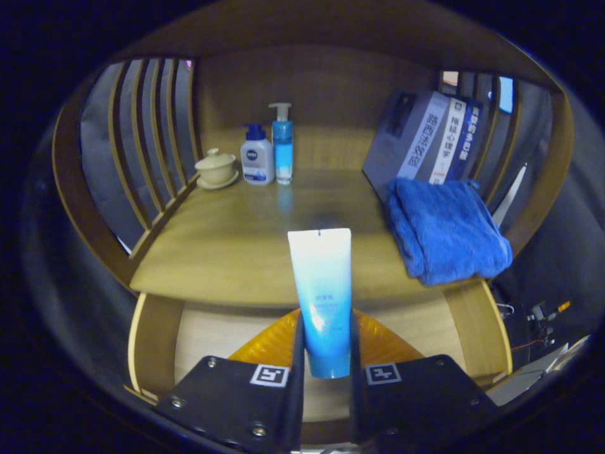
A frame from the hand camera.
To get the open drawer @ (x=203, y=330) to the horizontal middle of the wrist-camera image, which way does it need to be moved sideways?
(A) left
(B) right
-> (B)
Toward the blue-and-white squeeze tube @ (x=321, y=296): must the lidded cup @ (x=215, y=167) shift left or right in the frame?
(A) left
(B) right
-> (B)
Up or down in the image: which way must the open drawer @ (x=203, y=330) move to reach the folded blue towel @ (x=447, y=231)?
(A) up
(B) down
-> (A)
